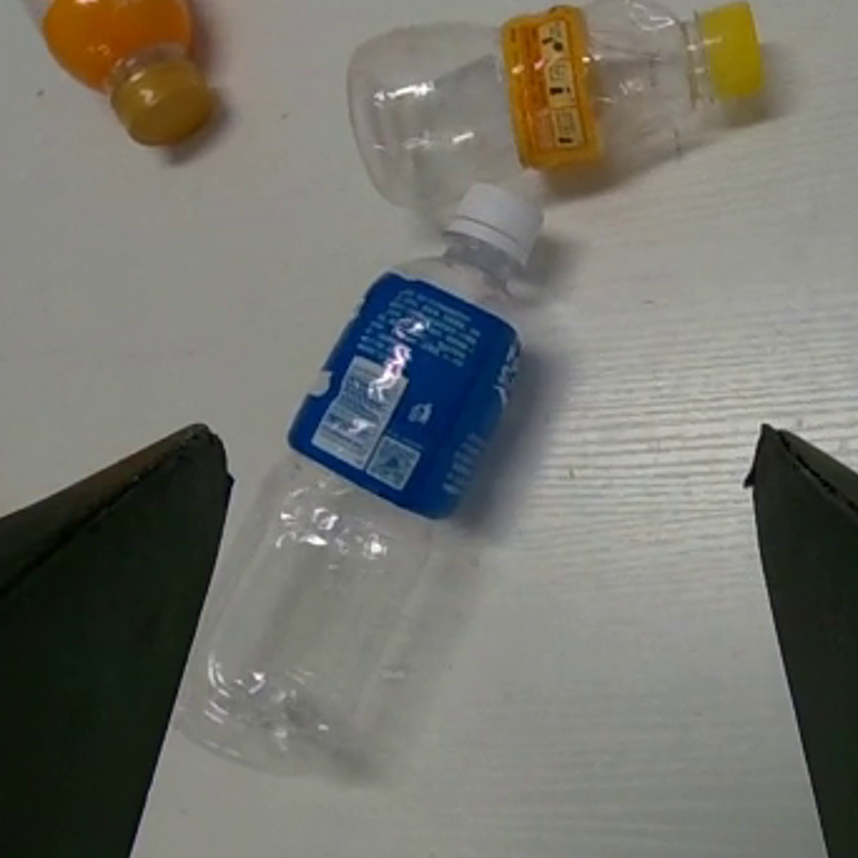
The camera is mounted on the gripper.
For the orange bottle near (109, 8) and the yellow-capped bottle near (460, 104), which is farther from the gripper's fingertips?
The orange bottle
Is the blue-labelled bottle near (397, 417) at a distance of at most 10cm from the gripper's fingertips, in a straight line? Return a boolean.
False
